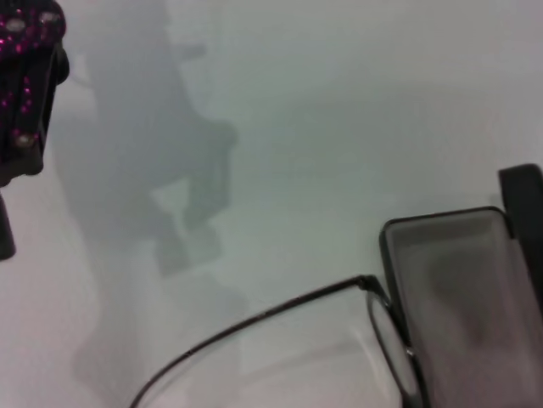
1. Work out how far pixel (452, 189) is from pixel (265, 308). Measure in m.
0.129 m
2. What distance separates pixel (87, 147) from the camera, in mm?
304 mm
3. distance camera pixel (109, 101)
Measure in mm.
314 mm
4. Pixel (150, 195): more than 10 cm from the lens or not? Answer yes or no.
yes
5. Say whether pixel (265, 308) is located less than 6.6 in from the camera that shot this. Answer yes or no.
no
